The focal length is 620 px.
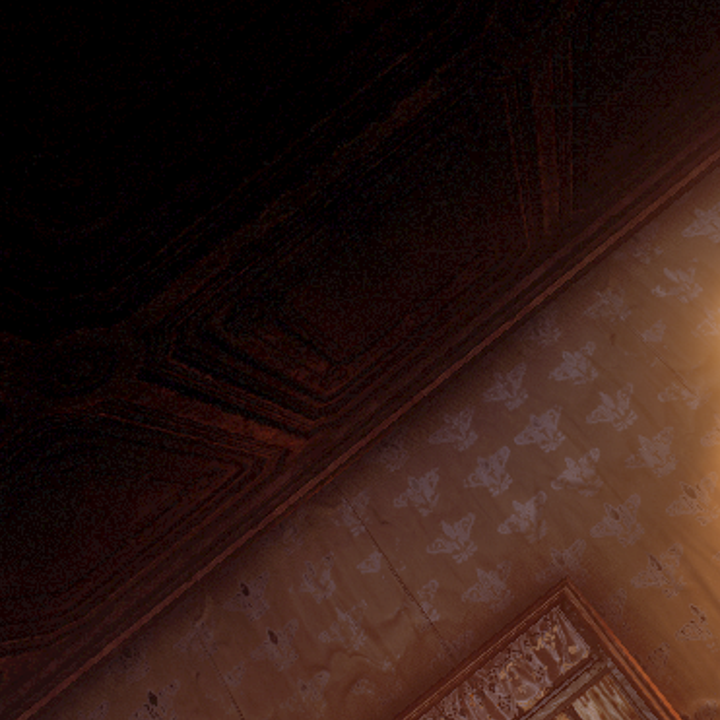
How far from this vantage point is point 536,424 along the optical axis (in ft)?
11.7

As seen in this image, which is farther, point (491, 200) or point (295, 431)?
point (295, 431)

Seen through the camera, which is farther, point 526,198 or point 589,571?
point 589,571

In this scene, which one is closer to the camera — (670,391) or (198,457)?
(198,457)

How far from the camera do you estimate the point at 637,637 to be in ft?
10.1

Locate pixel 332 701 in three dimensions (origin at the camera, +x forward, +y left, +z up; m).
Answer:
(3.53, 0.13, -1.93)

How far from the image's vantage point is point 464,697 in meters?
3.25

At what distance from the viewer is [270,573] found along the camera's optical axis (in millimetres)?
3859

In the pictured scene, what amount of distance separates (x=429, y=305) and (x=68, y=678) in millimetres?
3123

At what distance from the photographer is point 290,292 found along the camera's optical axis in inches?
97.1

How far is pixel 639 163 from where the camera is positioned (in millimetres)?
3400

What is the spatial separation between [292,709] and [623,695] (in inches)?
72.6

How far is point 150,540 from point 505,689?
6.75ft

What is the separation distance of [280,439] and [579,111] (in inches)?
87.7

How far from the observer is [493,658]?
3.25 metres

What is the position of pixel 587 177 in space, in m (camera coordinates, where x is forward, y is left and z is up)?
(3.15, -1.21, 0.97)

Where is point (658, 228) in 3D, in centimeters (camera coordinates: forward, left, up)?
(362, -186, 82)

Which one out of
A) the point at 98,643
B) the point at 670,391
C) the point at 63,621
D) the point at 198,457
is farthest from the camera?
the point at 98,643

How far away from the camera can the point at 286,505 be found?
151 inches

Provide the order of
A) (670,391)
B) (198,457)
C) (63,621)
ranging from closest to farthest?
(198,457)
(670,391)
(63,621)

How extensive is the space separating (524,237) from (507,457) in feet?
4.16

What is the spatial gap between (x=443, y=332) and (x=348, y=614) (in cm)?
173

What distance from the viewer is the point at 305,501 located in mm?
3906
